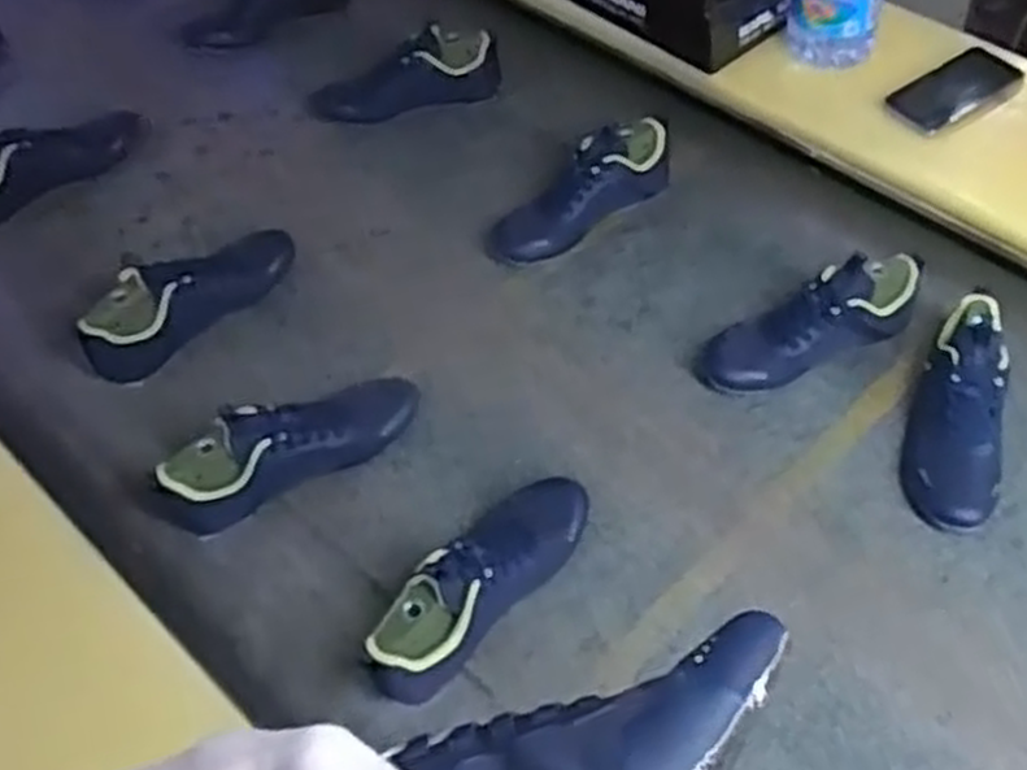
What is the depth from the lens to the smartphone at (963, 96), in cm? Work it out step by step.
Opposite edges: (905, 120), (1008, 62)
True size parallel to the image plane ~ 12.9 cm
Size in pixels = sqrt((1008 - 905)**2 + (120 - 62)**2) = 118 px
Focal length ~ 1040 px
Depth = focal length * true size / size in pixels = 1040 * 12.9 / 118 = 113.7 cm
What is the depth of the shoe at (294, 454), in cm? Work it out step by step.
Opposite edges: (158, 508), (414, 383)
True size parallel to the image plane ~ 24.0 cm
Size in pixels = sqrt((414 - 158)**2 + (508 - 383)**2) = 285 px
Depth = focal length * true size / size in pixels = 1040 * 24.0 / 285 = 87.6 cm
